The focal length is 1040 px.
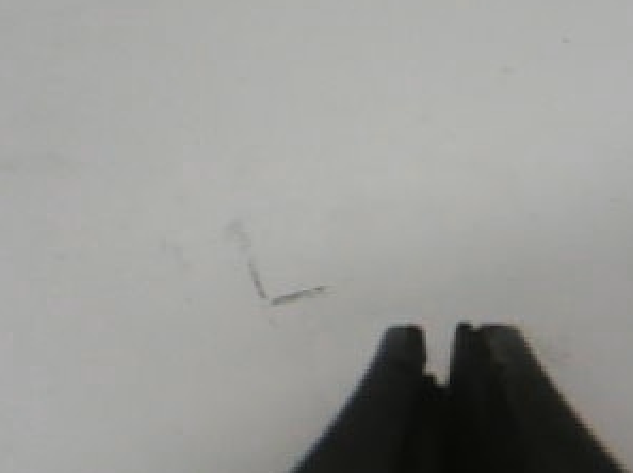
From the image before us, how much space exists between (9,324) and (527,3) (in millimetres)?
185

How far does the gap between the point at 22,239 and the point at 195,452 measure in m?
0.083

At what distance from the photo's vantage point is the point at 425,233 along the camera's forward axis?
0.316 meters

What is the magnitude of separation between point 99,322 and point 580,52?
0.550 ft

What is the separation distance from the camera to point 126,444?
32.6 centimetres

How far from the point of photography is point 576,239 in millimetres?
308

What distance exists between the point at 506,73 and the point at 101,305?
0.141 m

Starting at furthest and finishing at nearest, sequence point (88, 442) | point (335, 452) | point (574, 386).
point (88, 442)
point (574, 386)
point (335, 452)

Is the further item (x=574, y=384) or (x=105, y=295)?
(x=105, y=295)

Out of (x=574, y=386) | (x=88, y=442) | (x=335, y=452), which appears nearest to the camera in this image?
(x=335, y=452)

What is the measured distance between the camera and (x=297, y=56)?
32.5 centimetres

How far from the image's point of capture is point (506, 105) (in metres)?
0.314

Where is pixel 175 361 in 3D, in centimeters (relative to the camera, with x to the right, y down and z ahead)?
(-4.1, 3.7, 32.5)

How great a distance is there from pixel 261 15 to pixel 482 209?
0.092 metres

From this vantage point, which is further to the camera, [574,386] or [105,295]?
[105,295]

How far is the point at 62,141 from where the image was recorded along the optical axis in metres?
0.335

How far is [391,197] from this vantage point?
12.51 inches

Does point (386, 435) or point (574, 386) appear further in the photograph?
point (574, 386)

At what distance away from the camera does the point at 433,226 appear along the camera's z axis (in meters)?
0.315

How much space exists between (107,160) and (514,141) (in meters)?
0.125

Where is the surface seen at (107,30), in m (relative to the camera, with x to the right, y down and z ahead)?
(-0.064, -0.064, 0.335)

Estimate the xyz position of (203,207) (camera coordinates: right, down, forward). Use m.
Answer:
(-0.034, -0.009, 0.327)

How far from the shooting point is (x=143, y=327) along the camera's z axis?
32.7 centimetres
